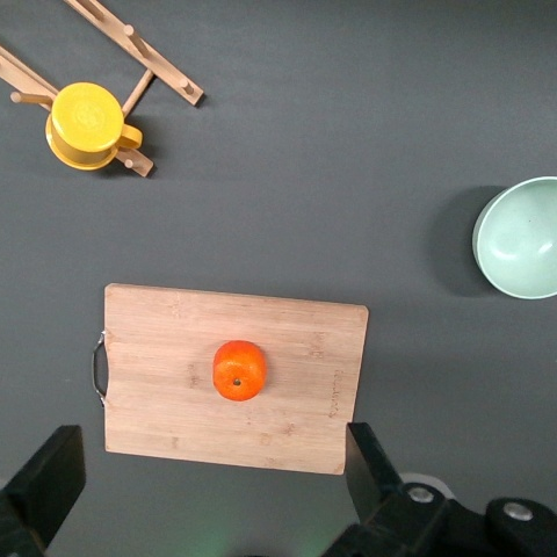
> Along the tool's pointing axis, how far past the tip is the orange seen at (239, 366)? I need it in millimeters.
354
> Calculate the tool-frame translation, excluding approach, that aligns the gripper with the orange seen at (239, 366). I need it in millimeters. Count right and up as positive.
[4, -65]
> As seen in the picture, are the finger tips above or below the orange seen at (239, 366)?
below
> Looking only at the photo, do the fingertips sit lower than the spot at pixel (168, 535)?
no
